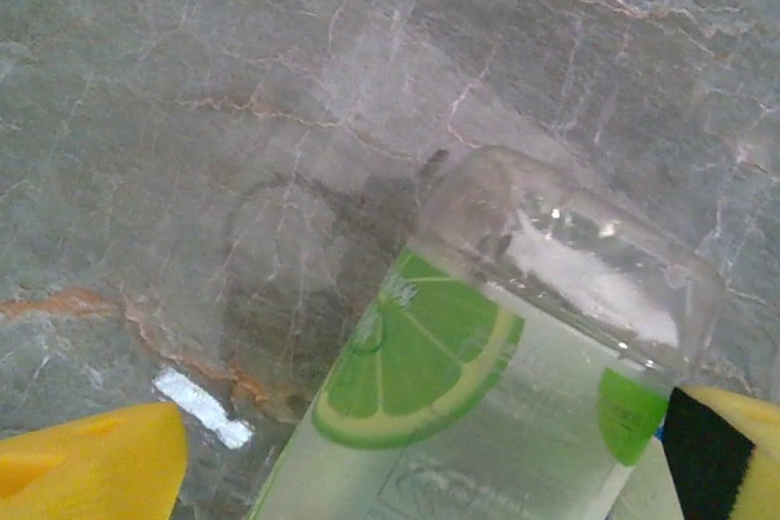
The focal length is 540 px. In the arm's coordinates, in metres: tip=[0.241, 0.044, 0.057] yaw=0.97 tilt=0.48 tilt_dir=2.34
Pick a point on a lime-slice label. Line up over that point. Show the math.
Lime-slice label: pixel (491, 407)
Going straight down, the gripper lands at: (421, 414)
Offset right in the image ≈ 0.012 m
Offset up in the image ≈ 0.001 m
Image right, in the arm's axes = (cos(yaw), sin(yaw)) = (cos(0.97), sin(0.97)) = (0.565, 0.825)
Image up, in the arm's axes = (-sin(yaw), cos(yaw)) = (-0.825, 0.565)
Move = offset right × image right + offset up × image up = 0.012 × (0.565, 0.825) + 0.001 × (-0.825, 0.565) = (0.006, 0.010) m
New position = tip + move = (0.241, 0.044) + (0.006, 0.010) = (0.247, 0.054) m
Distance to move = √(0.006² + 0.010²) = 0.012 m
Lined up before the move (within 0.02 m)? 0.012 < 0.02, so yes
